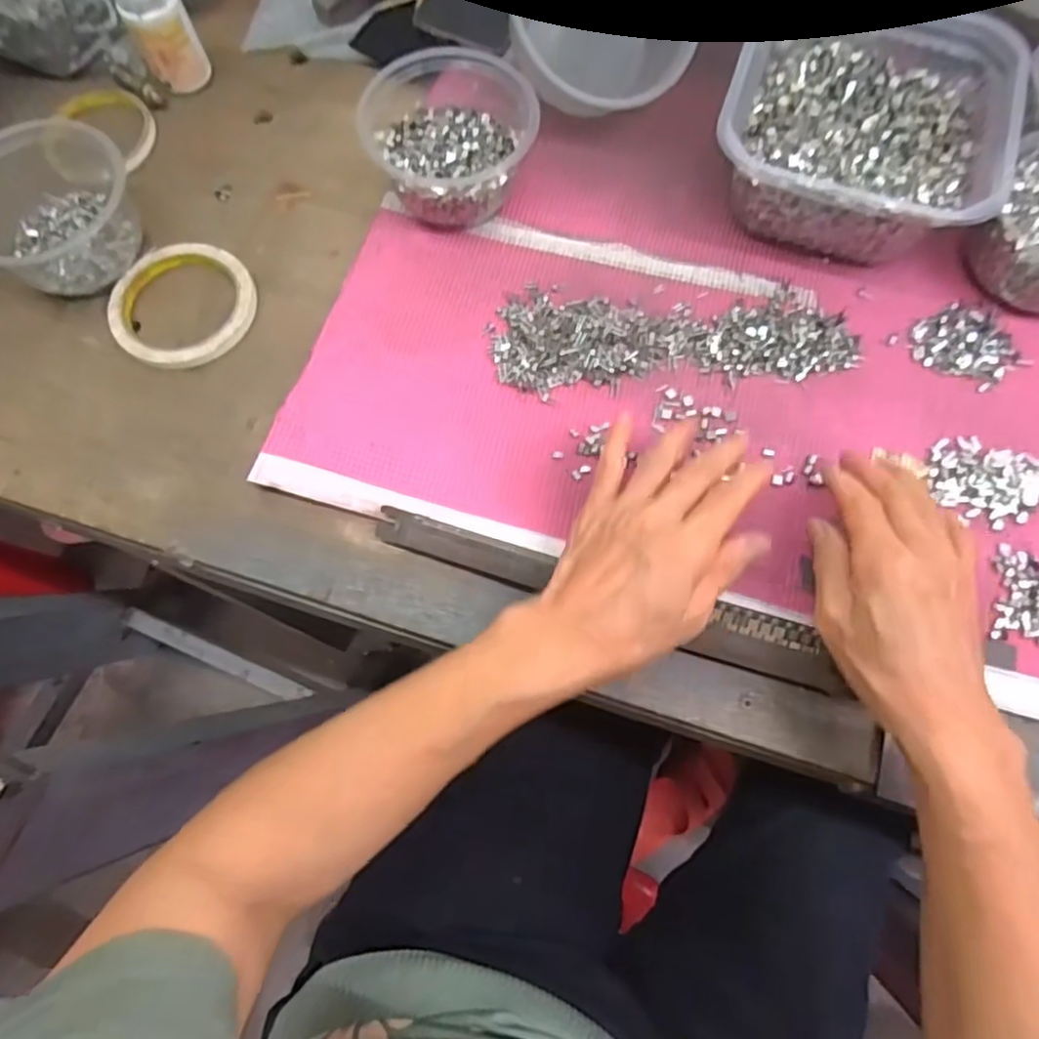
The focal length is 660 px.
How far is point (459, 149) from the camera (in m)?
0.428
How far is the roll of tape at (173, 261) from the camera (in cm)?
46.0
